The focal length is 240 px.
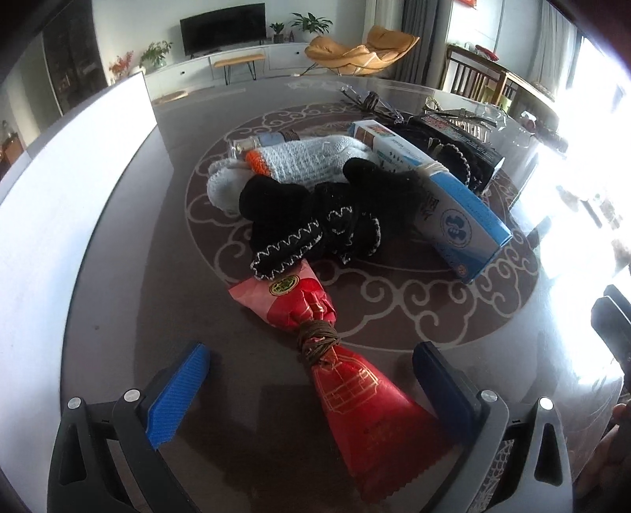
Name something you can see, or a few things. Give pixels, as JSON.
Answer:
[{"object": "red wrapped packet", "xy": [355, 398]}, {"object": "small glass bottle", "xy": [252, 144]}, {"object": "white bin", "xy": [63, 205]}]

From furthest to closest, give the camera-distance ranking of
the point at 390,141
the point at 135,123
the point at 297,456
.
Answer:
the point at 135,123 → the point at 390,141 → the point at 297,456

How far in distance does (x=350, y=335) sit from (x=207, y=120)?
14.44 inches

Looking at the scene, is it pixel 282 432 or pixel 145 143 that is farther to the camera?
pixel 145 143

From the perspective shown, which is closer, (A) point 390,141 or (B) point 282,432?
(B) point 282,432

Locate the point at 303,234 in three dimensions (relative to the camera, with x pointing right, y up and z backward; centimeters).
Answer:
(-0.2, 1.8, -10.6)

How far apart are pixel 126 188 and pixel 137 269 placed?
5.85 inches

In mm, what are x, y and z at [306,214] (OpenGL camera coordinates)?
(-1, 29, -111)

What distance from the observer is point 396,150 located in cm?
14.1

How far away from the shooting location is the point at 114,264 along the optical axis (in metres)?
0.162

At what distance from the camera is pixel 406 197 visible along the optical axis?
0.114 metres

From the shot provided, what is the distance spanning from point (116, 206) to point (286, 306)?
24.9cm

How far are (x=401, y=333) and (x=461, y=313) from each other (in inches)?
1.81

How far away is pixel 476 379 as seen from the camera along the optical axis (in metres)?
0.109

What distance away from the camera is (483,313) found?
13.0 cm

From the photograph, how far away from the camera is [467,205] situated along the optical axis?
11.2 cm

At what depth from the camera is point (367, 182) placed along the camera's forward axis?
0.381ft

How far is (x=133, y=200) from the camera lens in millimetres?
205
